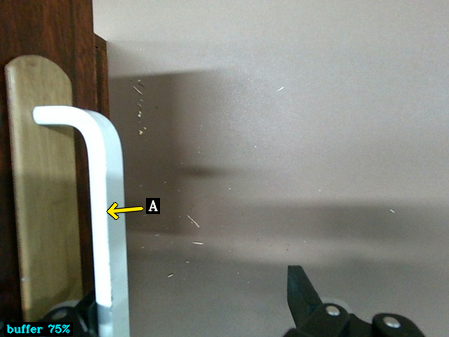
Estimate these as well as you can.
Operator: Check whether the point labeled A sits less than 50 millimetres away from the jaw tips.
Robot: Nope.
